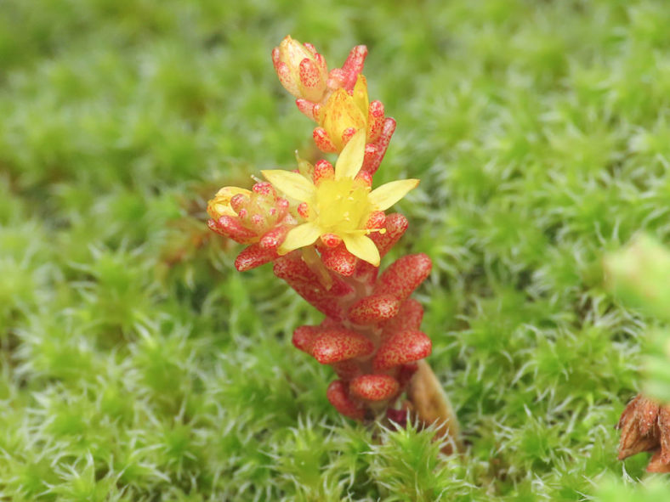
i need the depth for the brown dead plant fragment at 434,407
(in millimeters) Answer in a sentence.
The distance between the lens and the brown dead plant fragment at 434,407 is 126 millimeters.
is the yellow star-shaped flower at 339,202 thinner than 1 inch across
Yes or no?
yes
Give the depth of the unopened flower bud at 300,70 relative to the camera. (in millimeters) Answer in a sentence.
The estimated depth of the unopened flower bud at 300,70 from the camera is 115 millimeters.
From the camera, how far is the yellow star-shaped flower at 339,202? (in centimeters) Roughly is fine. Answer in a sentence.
From where the picture was taken, the yellow star-shaped flower at 339,202 is about 11 centimeters away.
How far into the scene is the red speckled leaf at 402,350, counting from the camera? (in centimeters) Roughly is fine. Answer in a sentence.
The depth of the red speckled leaf at 402,350 is 12 centimeters.
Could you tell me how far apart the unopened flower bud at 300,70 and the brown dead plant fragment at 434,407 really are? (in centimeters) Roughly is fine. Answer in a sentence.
The distance from the unopened flower bud at 300,70 to the brown dead plant fragment at 434,407 is 4 centimeters.
